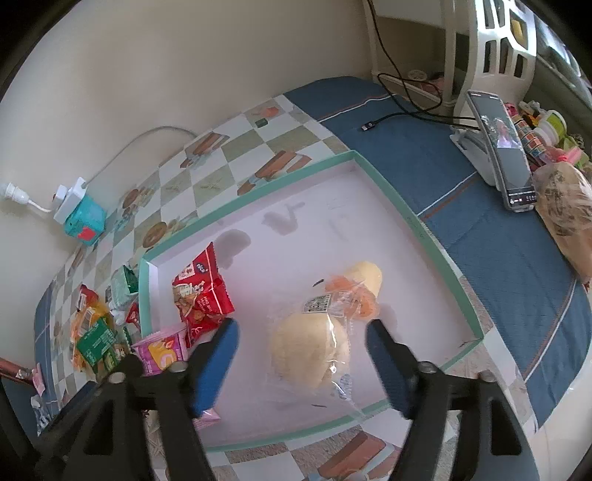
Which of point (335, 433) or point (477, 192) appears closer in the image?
point (335, 433)

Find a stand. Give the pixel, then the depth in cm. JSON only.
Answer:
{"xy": [478, 157], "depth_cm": 21.8}

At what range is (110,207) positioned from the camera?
1.262ft

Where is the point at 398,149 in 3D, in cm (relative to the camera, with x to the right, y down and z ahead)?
(13.1, -14.8, 25.7)

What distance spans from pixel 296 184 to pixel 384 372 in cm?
21.3

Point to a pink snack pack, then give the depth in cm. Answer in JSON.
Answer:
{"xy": [163, 352], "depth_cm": 16.9}

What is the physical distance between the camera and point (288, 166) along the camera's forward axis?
0.279m

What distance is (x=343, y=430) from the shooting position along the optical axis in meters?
0.148

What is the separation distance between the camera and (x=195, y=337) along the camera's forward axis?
19.5cm

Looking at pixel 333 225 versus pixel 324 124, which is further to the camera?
pixel 324 124

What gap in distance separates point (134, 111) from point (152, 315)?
14.77 inches

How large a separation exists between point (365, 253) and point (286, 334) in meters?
0.109

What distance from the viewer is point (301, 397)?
16.6cm

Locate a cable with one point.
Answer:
(403,107)

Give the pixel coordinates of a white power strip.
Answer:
(71, 201)

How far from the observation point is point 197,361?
0.251ft

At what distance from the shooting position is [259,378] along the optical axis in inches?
7.11

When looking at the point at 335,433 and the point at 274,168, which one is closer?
the point at 335,433

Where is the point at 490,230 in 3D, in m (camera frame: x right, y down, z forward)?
(0.211, -0.033, 0.185)

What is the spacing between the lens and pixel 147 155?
35.8 centimetres

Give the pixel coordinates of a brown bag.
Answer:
(566, 218)

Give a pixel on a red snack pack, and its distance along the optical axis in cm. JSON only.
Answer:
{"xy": [202, 292], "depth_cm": 17.8}

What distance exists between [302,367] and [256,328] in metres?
0.074
